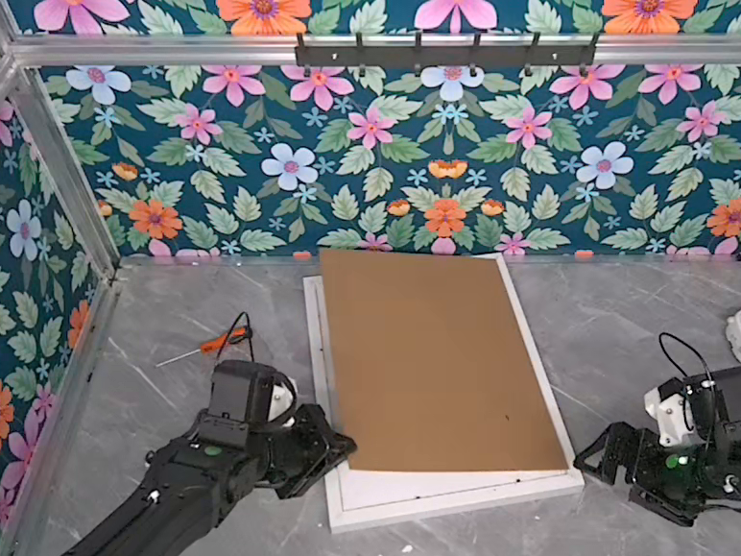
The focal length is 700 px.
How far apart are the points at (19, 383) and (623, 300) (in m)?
0.94
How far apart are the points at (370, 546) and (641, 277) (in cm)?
65.6
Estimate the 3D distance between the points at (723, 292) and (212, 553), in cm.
90.2
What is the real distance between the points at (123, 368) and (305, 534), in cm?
40.8
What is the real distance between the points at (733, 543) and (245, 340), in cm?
74.9
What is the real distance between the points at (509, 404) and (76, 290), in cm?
74.5
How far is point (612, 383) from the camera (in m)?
1.08
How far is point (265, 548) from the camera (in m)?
0.91
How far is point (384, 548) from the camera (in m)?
0.91
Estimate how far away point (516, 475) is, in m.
0.93
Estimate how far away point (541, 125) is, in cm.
106.2
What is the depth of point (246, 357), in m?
1.10
